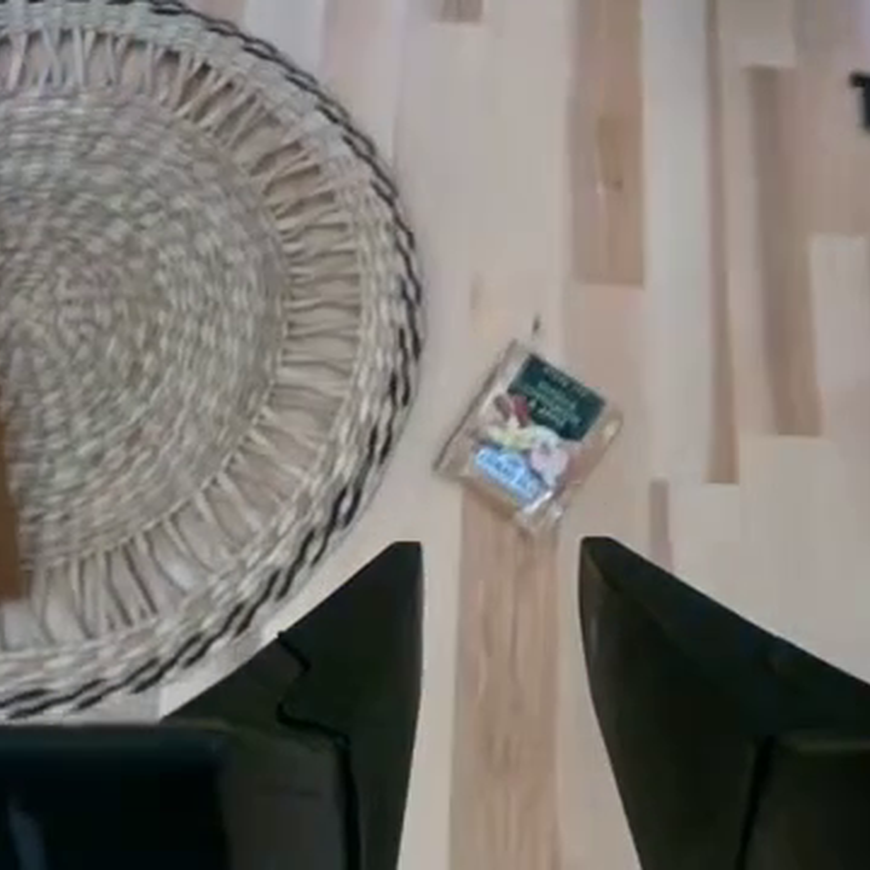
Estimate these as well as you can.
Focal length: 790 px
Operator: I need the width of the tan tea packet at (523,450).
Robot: 6.4 centimetres
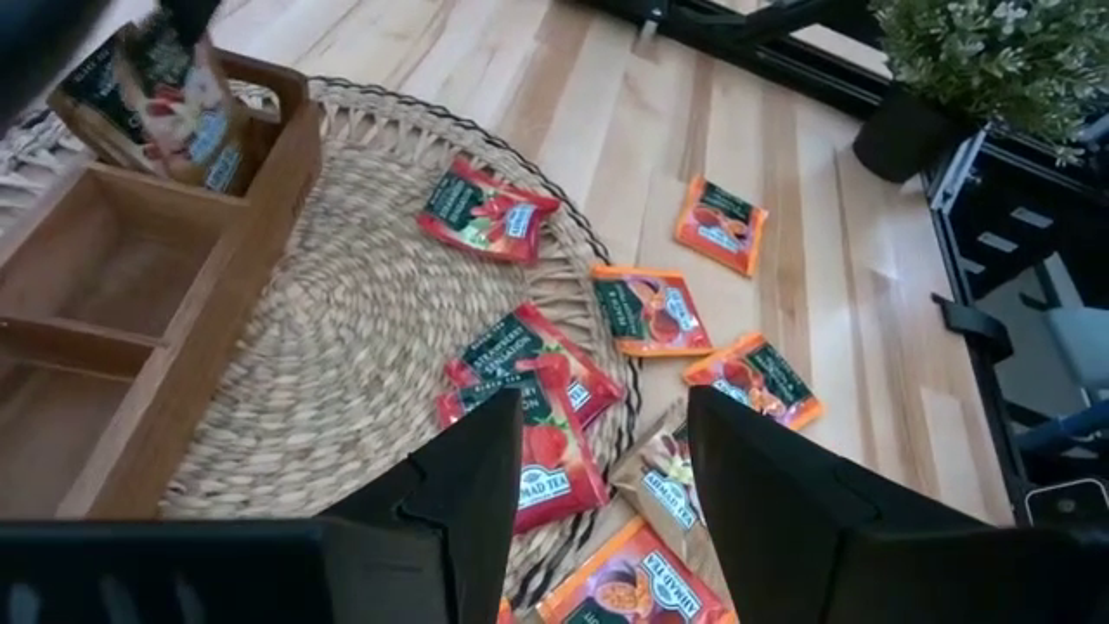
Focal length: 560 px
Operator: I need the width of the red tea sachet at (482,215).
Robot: 7.0 centimetres
